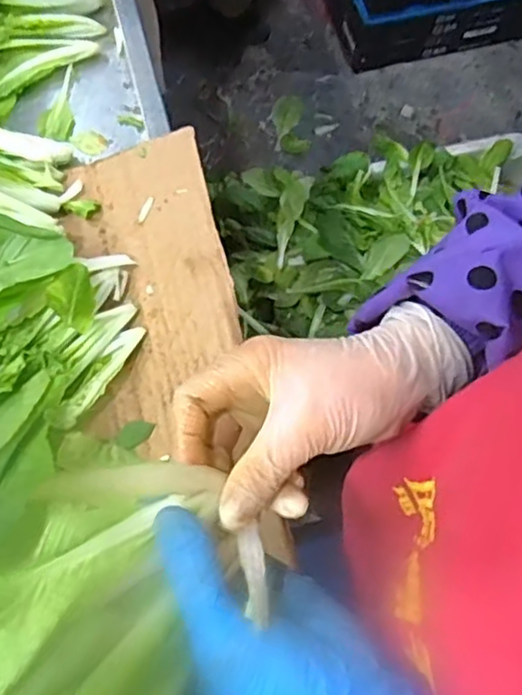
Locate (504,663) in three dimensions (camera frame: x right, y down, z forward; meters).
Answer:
(0.079, 0.101, 0.225)

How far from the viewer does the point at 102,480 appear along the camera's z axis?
45.8 cm

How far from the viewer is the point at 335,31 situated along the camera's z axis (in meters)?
1.409

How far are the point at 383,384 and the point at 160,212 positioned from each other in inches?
10.89

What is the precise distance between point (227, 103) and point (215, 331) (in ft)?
3.402

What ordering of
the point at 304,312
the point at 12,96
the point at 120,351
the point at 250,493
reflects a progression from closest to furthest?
the point at 250,493
the point at 120,351
the point at 12,96
the point at 304,312

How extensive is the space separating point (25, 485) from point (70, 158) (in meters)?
0.264

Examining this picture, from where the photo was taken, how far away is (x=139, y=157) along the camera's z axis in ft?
1.736

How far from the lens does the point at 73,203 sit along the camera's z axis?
20.53 inches

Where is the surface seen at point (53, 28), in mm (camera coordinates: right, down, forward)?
(-177, -274, 561)

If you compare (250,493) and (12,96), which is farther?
(12,96)

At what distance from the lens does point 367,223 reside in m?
0.996

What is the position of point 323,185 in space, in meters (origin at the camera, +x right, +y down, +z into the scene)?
(0.097, -0.255, 1.040)

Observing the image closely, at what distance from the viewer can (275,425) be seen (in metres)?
0.297

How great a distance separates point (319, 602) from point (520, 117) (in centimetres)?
136.7

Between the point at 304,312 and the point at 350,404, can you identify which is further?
the point at 304,312

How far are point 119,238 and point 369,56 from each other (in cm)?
111.2

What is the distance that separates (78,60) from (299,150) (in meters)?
0.894

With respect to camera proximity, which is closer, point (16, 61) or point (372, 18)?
point (16, 61)

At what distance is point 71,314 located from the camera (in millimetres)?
457

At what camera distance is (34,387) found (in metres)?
0.451

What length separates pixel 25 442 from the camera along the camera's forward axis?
44.2 cm

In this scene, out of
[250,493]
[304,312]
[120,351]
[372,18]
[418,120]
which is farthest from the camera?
[418,120]
